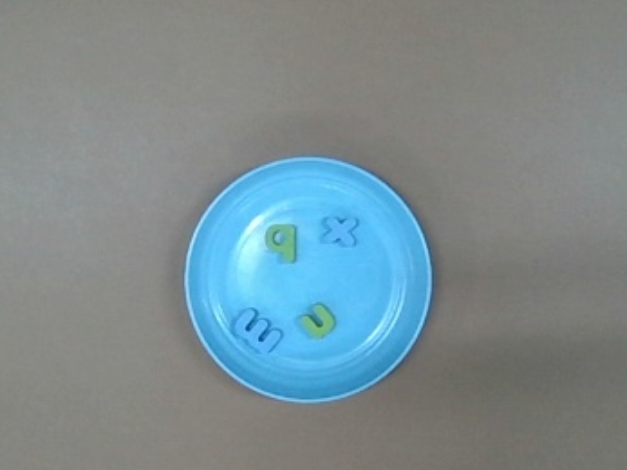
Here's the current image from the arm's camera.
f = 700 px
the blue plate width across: 20.0 centimetres
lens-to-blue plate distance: 58.7 centimetres
